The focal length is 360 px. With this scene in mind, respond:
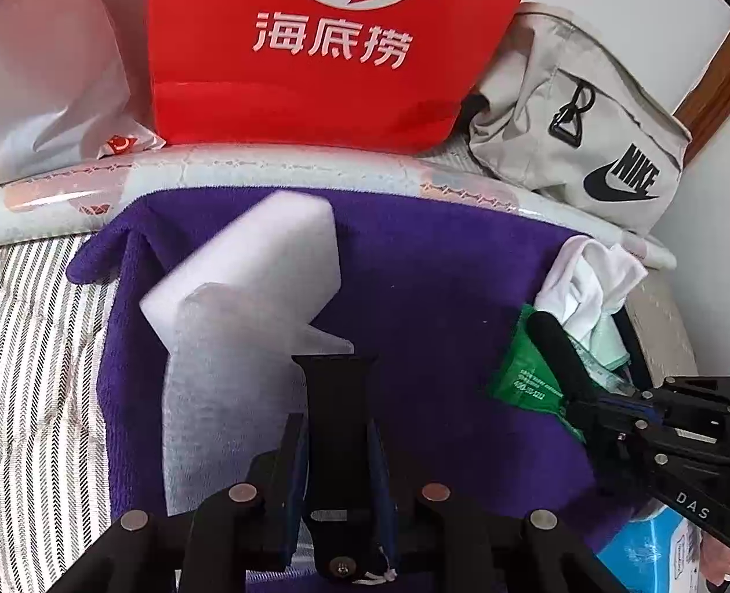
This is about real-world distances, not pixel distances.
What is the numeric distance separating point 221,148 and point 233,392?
0.138m

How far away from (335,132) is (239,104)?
7.1 cm

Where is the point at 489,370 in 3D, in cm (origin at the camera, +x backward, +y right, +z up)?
(-19.1, 7.1, -4.1)

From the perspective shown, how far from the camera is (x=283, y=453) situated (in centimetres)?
9.0

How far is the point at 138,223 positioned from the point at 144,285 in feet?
0.096

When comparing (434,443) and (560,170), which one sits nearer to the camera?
(434,443)

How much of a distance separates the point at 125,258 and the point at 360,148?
0.188 metres

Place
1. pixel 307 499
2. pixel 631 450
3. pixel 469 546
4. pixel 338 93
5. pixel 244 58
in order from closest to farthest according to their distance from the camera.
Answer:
pixel 469 546 < pixel 307 499 < pixel 631 450 < pixel 244 58 < pixel 338 93

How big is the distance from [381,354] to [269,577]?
4.55 inches

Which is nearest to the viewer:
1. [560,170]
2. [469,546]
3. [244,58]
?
[469,546]

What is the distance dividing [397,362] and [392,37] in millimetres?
196

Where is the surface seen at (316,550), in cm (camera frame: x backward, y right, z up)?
(-9.8, -1.5, -8.6)

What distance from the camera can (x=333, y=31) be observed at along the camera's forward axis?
0.171 m

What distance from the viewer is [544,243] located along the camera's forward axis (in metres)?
0.234

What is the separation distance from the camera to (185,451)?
0.095 metres

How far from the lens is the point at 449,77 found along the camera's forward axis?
0.705ft

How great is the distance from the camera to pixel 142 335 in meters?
0.117

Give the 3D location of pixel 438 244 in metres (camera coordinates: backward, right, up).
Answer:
(-0.208, 0.043, 0.031)

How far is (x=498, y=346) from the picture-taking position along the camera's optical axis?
203 millimetres

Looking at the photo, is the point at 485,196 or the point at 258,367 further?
the point at 485,196

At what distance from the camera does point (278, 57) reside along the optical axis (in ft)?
0.587

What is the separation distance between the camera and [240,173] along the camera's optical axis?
0.543 ft

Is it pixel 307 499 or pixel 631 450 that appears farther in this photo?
pixel 631 450
